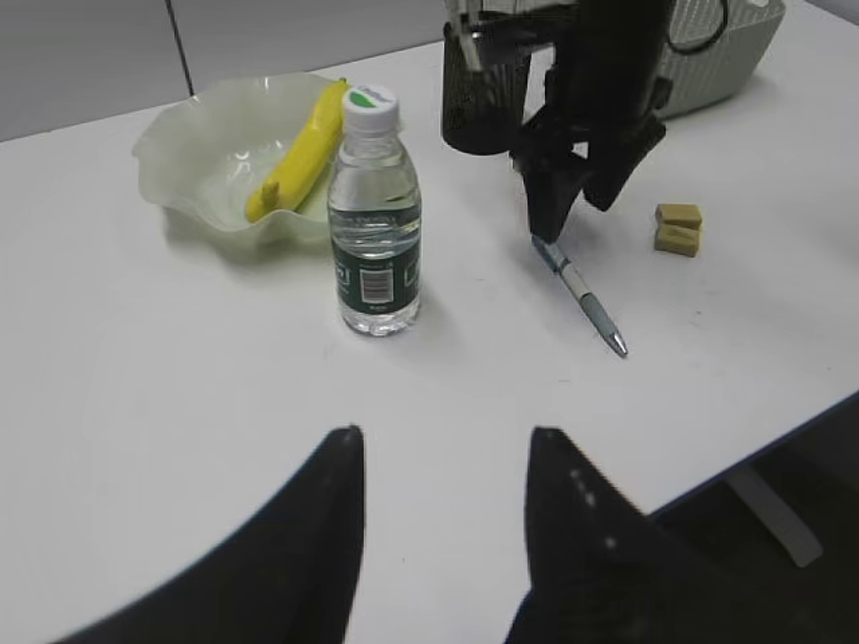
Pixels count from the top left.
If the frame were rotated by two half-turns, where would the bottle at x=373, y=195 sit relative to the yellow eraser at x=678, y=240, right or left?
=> left
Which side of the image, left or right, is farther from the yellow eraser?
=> left
